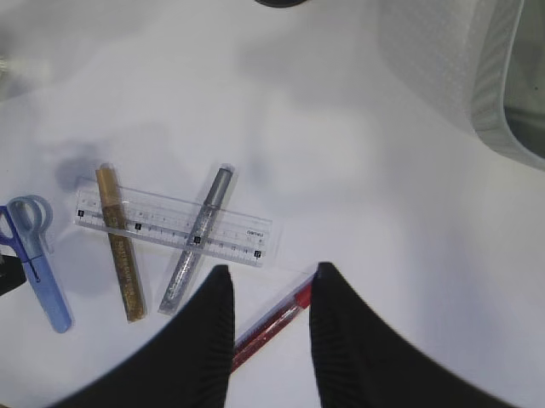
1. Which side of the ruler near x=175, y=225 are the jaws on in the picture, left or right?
Right.
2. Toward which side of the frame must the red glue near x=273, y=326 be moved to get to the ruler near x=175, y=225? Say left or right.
Left.
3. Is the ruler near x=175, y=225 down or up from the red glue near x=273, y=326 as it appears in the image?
Up.
